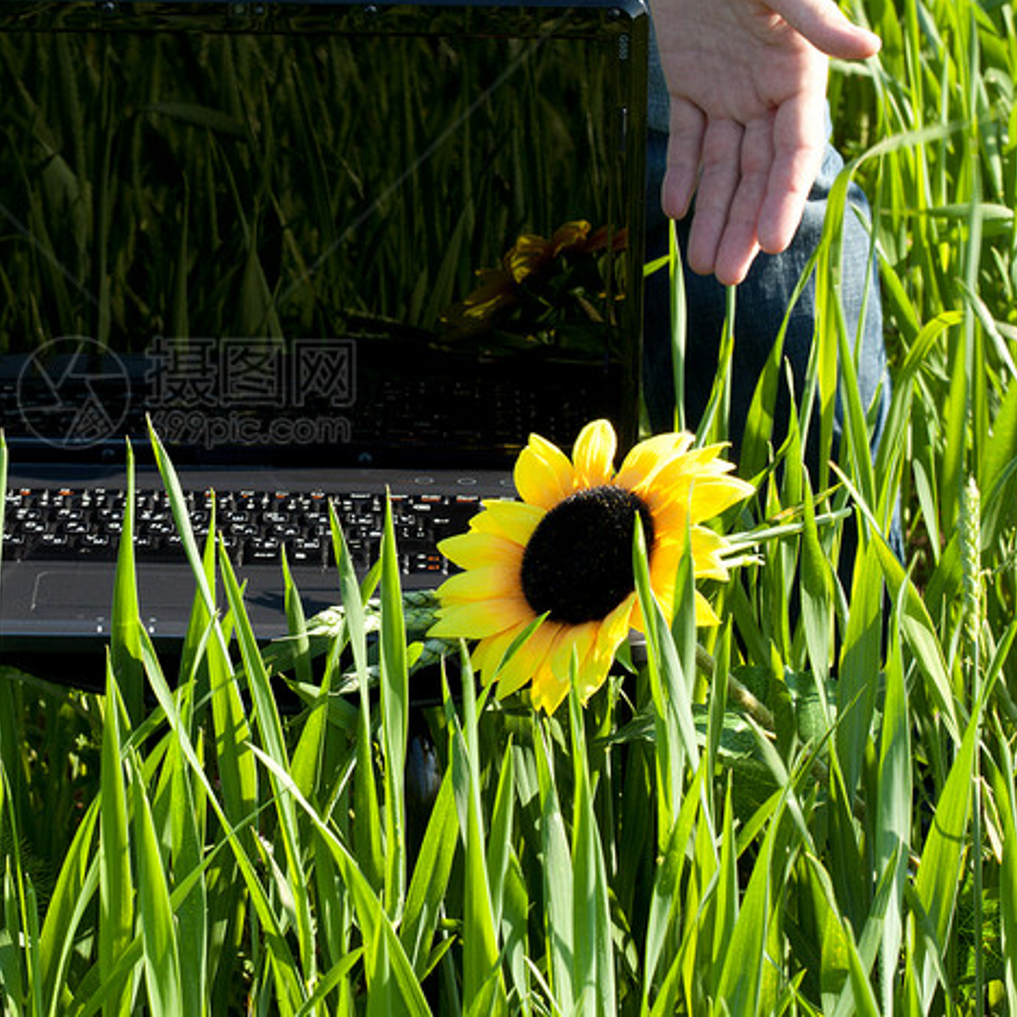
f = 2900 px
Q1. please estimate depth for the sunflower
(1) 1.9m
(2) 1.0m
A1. (2) 1.0m

